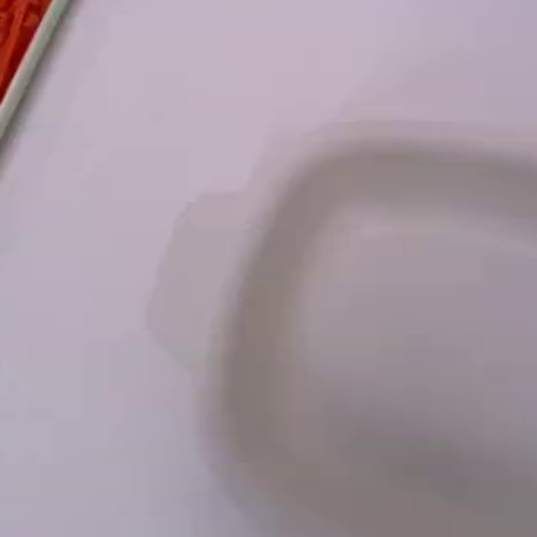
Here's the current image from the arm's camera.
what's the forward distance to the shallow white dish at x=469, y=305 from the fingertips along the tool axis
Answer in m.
About 0.127 m.

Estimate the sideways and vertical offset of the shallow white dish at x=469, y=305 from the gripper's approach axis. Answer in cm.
You'd move 7.8 cm right and 7.4 cm down.

